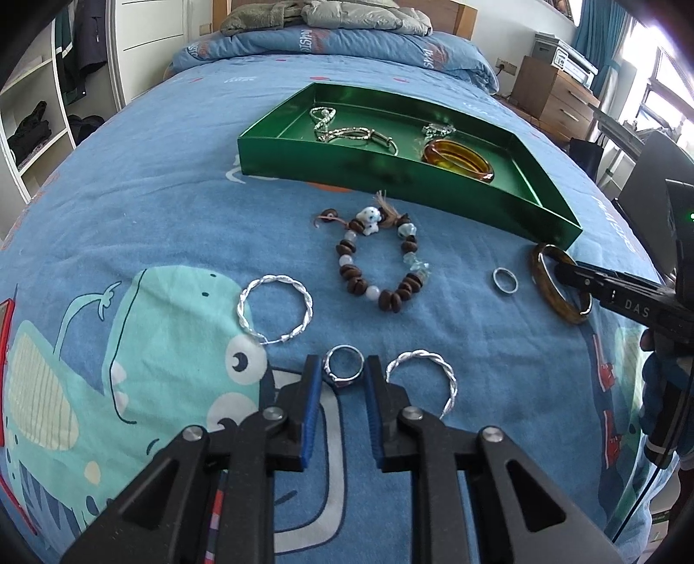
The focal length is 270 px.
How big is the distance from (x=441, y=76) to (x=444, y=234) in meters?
1.10

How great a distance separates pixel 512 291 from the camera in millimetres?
153

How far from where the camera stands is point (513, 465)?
5.0 cm

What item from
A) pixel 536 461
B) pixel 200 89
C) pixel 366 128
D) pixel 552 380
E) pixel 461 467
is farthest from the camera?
pixel 200 89

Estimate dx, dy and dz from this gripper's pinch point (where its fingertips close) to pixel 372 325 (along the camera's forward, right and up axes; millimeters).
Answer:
(5, 15, 18)

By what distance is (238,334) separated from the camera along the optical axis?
0.12 meters

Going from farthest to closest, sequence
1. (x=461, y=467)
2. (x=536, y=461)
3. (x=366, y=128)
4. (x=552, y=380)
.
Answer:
(x=366, y=128)
(x=552, y=380)
(x=536, y=461)
(x=461, y=467)

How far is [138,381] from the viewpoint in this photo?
0.10 m

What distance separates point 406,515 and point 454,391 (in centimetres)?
6.7

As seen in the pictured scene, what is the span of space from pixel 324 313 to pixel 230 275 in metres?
0.06

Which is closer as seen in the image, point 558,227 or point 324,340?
point 324,340

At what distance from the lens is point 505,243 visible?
0.18m

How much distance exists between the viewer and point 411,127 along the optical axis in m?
0.28

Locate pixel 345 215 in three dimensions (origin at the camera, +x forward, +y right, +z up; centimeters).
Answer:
(17.2, 0.1, 5.1)

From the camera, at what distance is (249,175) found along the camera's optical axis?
0.19m

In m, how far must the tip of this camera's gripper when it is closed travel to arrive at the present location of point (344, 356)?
0.006

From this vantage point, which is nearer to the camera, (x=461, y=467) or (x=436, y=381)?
(x=461, y=467)

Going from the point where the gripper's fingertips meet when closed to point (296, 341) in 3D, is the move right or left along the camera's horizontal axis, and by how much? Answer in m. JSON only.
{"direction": "left", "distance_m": 0.023}

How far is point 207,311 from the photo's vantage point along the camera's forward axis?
12.8 centimetres

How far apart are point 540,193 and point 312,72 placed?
1.874 ft

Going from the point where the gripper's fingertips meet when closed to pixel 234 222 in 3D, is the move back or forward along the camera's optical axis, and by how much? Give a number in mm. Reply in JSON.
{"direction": "forward", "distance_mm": 31}

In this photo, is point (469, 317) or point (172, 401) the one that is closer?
point (172, 401)

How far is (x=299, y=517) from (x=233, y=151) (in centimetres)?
27.8

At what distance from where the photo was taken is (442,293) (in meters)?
0.15

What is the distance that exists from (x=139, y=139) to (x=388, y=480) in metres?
0.46

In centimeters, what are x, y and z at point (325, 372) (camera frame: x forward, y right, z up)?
(12.1, -0.8, -3.8)

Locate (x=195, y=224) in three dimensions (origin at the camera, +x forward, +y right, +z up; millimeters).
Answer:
(158, -101, 46)
